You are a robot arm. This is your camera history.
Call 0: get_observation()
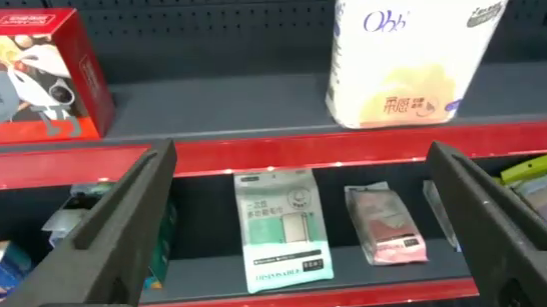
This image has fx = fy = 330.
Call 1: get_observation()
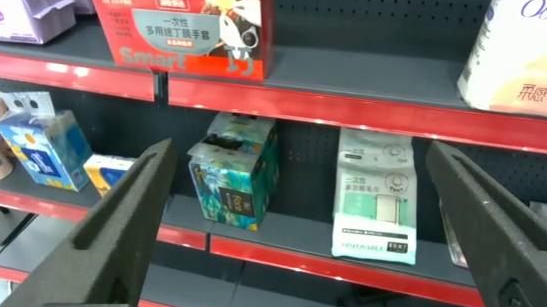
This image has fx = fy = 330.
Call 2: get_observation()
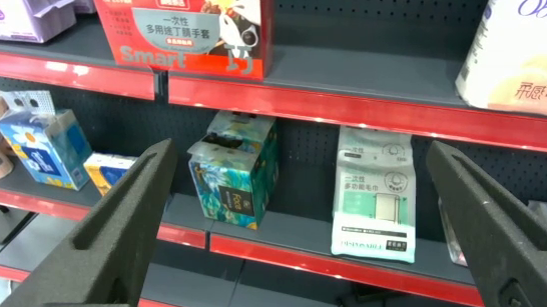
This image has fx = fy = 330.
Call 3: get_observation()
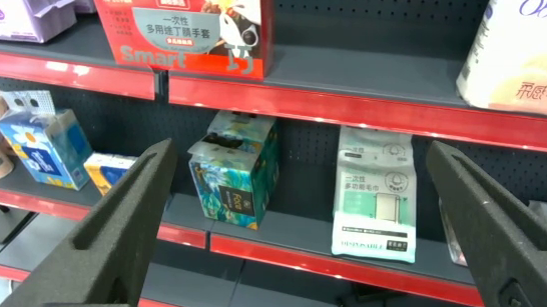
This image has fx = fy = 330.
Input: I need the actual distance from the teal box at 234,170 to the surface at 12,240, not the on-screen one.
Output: About 88.4 cm, straight-line.
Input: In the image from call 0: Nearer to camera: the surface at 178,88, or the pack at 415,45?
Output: Should be the pack at 415,45.
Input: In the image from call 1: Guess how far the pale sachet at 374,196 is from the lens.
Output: The camera is 67.8 cm from the pale sachet at 374,196.
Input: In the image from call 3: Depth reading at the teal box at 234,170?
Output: Looks like 60.9 cm.
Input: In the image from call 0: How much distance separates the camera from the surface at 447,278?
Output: About 64.2 cm.
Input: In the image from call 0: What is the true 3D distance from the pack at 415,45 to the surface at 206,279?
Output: Straight line: 53.7 cm.
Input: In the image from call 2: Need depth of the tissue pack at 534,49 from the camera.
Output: Its depth is about 35.3 cm.
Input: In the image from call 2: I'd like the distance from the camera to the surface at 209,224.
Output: Close to 71.6 cm.
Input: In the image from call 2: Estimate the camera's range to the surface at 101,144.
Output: 96.9 cm or so.
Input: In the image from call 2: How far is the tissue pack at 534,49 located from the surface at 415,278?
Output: Straight line: 46.0 cm.
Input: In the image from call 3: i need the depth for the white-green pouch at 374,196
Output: I'd estimate 67.9 cm.
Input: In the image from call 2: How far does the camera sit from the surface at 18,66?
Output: About 52.7 cm.
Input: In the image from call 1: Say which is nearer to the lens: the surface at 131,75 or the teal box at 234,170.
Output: That's the surface at 131,75.
